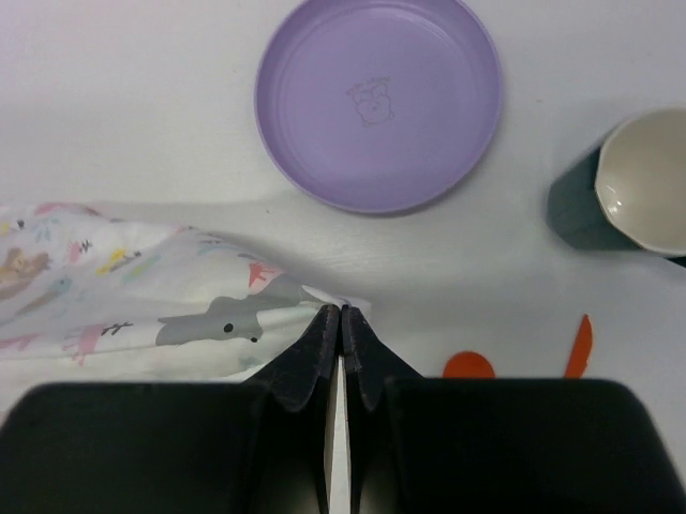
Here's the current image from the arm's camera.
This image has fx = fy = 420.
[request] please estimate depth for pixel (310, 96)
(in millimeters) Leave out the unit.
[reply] 367
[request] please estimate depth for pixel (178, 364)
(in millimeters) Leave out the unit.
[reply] 306
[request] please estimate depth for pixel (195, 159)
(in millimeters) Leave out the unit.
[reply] 375
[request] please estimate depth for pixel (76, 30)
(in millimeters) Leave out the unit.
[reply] 399
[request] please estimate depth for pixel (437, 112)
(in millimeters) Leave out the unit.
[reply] 353
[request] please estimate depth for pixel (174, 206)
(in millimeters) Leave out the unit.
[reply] 373
